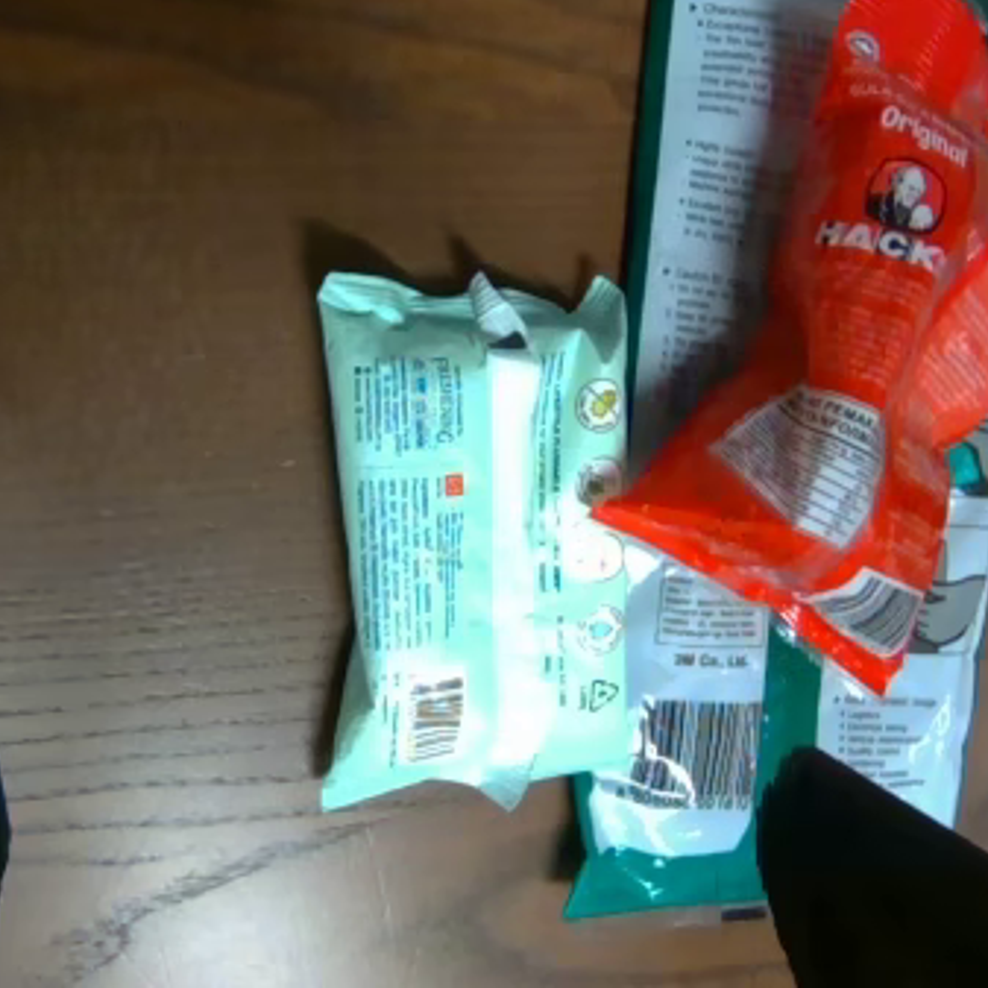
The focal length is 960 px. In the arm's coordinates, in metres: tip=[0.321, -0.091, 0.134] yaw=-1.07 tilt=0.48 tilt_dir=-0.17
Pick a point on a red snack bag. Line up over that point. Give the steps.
Red snack bag: at (951, 241)
Spot straight below the gripper: (190, 549)
Gap right in the picture ≈ 0.161 m
Gap up in the picture ≈ 0.073 m
Picture right, in the arm's axes = (cos(yaw), sin(yaw)) = (cos(-1.07), sin(-1.07)) = (0.480, -0.877)
Picture up, in the arm's axes = (-sin(yaw), cos(yaw)) = (0.877, 0.480)
Move = gap right × picture right + gap up × picture up = 0.161 × (0.480, -0.877) + 0.073 × (0.877, 0.480) = (0.141, -0.106) m
Target = tip + move = (0.321, -0.091) + (0.141, -0.106) = (0.462, -0.197) m
Distance to move = √(0.141² + (-0.106)²) = 0.176 m
Lined up already (within 0.02 m)? 0.176 ≥ 0.02, so no
